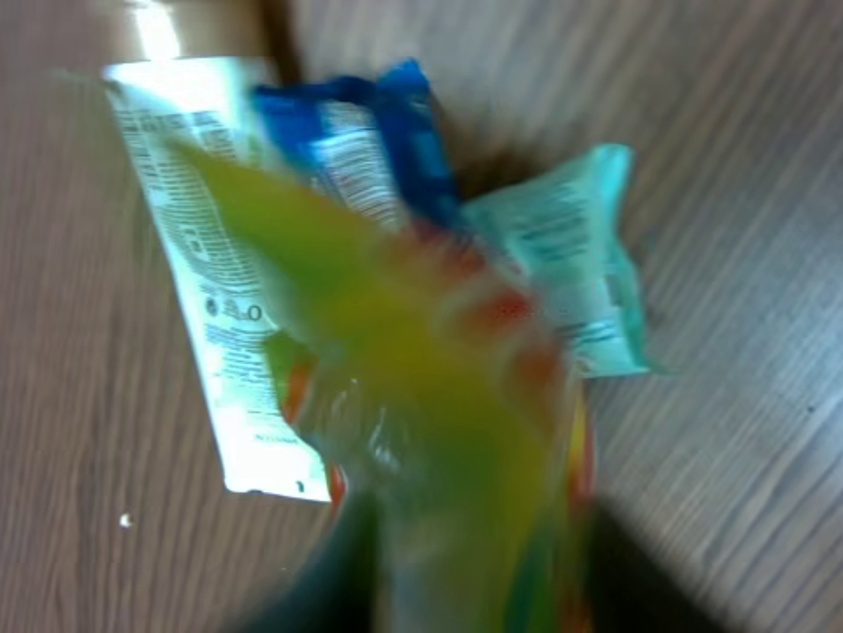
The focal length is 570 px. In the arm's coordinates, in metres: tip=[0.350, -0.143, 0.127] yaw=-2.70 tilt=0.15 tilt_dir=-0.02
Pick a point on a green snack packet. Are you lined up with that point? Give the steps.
Green snack packet: at (545, 222)
Where the gripper would land: (526, 311)
Offset right in the image ≈ 0.005 m
Offset up in the image ≈ 0.029 m
Image right, in the arm's axes = (cos(yaw), sin(yaw)) = (cos(-2.70), sin(-2.70)) = (-0.904, -0.427)
Image up, in the arm's axes = (-sin(yaw), cos(yaw)) = (0.427, -0.904)
Move = offset right × image right + offset up × image up = 0.005 × (-0.904, -0.427) + 0.029 × (0.427, -0.904) = (0.008, -0.028) m
Target = tip + move = (0.350, -0.143) + (0.008, -0.028) = (0.358, -0.171) m
Length of the move = √(0.008² + (-0.028)²) = 0.029 m
Lined up (within 0.02 m)? 0.029 ≥ 0.02, so no
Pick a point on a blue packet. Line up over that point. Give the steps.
Blue packet: at (350, 123)
Where the gripper would land: (526, 311)
Offset right in the image ≈ -0.055 m
Offset up in the image ≈ 0.059 m
Image right, in the arm's axes = (cos(yaw), sin(yaw)) = (cos(-2.70), sin(-2.70)) = (-0.904, -0.427)
Image up, in the arm's axes = (-sin(yaw), cos(yaw)) = (0.427, -0.904)
Move = offset right × image right + offset up × image up = -0.055 × (-0.904, -0.427) + 0.059 × (0.427, -0.904) = (0.075, -0.030) m
Target = tip + move = (0.350, -0.143) + (0.075, -0.030) = (0.425, -0.173) m
Length of the move = √(0.075² + (-0.030)²) = 0.081 m
Lined up before moving (within 0.02 m)? 0.081 ≥ 0.02, so no
